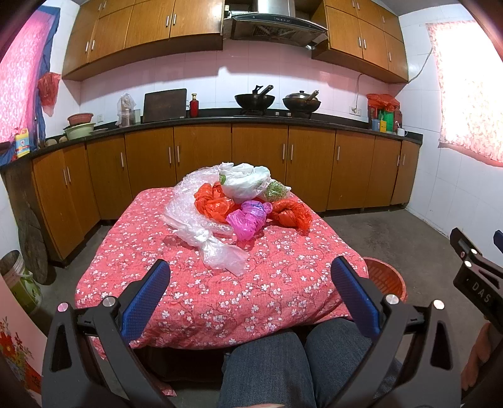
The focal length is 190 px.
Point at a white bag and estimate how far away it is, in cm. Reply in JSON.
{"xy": [245, 182], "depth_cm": 40.3}
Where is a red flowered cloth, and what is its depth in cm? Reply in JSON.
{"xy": [251, 298], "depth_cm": 25.9}
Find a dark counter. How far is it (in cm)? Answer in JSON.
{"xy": [220, 119], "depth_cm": 111.8}
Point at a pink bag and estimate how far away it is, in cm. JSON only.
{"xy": [248, 220], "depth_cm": 36.2}
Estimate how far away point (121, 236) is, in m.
0.373
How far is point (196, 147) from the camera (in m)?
1.173
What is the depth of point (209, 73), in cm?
143.9
